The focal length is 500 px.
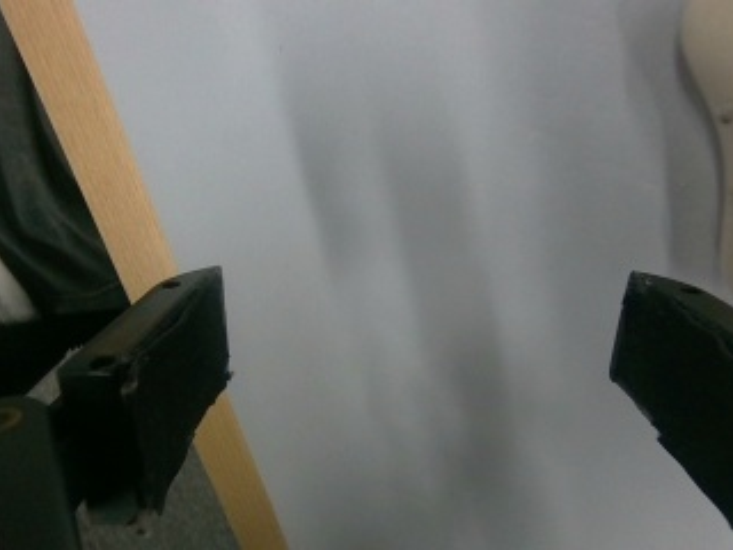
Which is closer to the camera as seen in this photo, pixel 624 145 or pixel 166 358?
pixel 166 358

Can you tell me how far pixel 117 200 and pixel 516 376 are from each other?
0.14 m

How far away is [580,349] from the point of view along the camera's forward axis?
16.0 cm

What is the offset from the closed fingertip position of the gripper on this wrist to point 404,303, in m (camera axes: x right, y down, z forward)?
(0.002, 0.003, 0.046)

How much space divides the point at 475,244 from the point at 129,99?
10.9cm

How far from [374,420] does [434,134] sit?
98 mm

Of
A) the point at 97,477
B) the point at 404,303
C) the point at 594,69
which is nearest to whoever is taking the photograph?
the point at 97,477

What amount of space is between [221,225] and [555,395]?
122 mm

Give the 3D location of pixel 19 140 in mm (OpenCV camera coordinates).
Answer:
(-136, -53, 194)

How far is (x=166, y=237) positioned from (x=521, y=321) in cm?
11.5

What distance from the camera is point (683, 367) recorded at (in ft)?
0.25

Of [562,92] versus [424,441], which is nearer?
[562,92]

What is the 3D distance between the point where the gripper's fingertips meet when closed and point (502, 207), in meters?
0.05

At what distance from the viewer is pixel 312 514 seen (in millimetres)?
189

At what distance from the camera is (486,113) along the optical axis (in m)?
0.14

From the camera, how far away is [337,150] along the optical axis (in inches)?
5.67

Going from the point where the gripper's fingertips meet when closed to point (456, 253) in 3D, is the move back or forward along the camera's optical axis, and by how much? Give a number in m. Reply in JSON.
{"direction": "forward", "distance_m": 0.040}

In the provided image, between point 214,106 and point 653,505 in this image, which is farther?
point 653,505

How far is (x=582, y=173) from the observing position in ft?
0.47

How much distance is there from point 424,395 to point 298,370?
43 mm

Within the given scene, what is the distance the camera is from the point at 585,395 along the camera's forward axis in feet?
0.54

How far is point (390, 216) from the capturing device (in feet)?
0.49

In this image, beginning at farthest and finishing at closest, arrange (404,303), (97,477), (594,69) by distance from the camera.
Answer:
1. (404,303)
2. (594,69)
3. (97,477)

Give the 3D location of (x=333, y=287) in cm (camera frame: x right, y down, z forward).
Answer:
(-1.0, 0.4, 15.8)

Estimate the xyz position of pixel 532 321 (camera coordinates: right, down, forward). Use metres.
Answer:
(0.053, 0.015, 0.158)

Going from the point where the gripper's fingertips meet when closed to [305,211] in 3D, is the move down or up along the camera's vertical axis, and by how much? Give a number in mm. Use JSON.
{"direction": "up", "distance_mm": 25}

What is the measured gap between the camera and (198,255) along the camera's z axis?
0.16m
